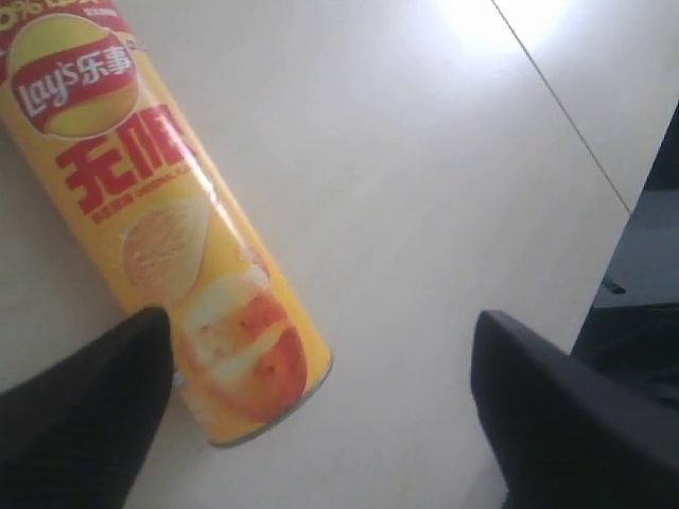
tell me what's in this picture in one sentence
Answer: a yellow and orange lay's chip can is lying on a pale table, with two dark, blurry gripper fingers at the bottom of the view.
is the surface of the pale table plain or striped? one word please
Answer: plain
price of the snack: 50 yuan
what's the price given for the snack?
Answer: 50 yuan
What's the depth of the spot at (237, 55) in this frame, in cm? Just the number.
Answer: 31.4
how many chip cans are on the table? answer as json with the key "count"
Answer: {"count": 1}
